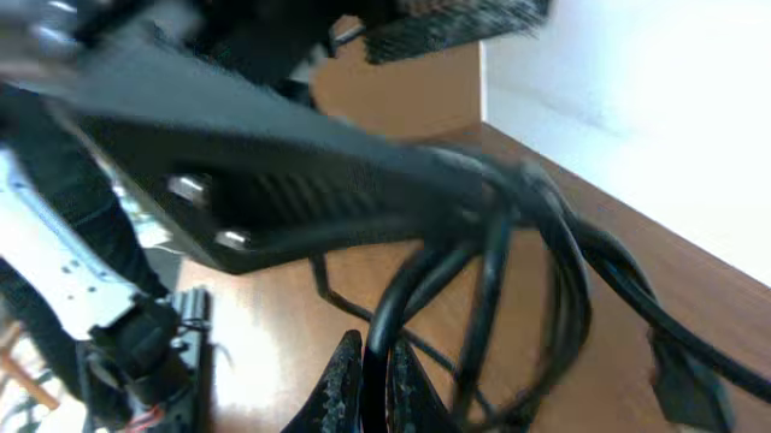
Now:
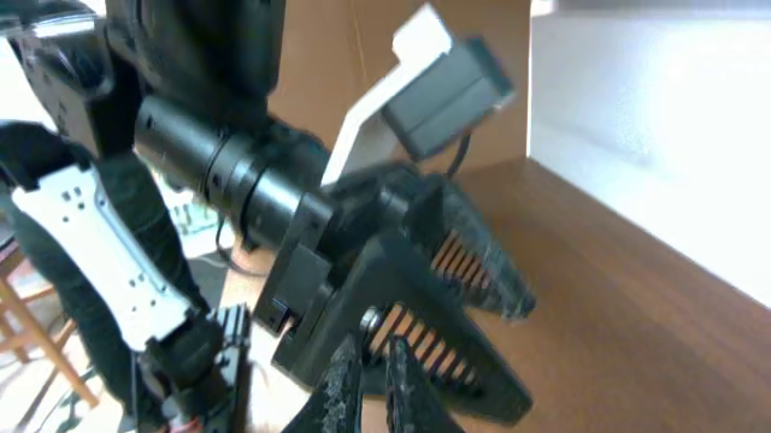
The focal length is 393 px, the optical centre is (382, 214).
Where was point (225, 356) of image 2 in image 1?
[184, 341]
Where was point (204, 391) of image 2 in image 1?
[162, 377]
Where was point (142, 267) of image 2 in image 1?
[76, 252]
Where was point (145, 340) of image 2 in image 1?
[87, 329]
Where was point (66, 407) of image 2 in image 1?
[22, 412]
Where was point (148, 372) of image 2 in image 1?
[96, 362]
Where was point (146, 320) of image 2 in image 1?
[86, 307]
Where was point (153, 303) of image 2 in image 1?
[92, 290]
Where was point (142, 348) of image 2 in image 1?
[86, 337]
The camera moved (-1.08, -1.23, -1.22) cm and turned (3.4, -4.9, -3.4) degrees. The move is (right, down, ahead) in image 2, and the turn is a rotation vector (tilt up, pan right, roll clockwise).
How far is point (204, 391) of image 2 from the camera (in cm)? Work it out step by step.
In image 1: (162, 377)
Lens distortion: small
With the camera's turn undone = (162, 377) rotated by (-3.4, 4.9, 3.4) degrees = (190, 385)
Parallax in x = 190 - 204 = -14 px
Pixels from centre = 190 - 382 = -192 px
Depth = (focal length * move right - pixels from centre * move ahead) / parallax = (393 * (-1.08) - (-192) * (-1.22)) / (-14) = (-424.44 - 234.24) / (-14) = -658.68 / (-14) = 47.0 cm
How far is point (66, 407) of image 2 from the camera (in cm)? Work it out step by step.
In image 1: (22, 412)
Lens distortion: small
With the camera's turn undone = (22, 412) rotated by (-3.4, 4.9, 3.4) degrees = (59, 406)
Parallax in x = 59 - 66 = -7 px, too small to triangulate
Estimated depth ~ 165.2 cm
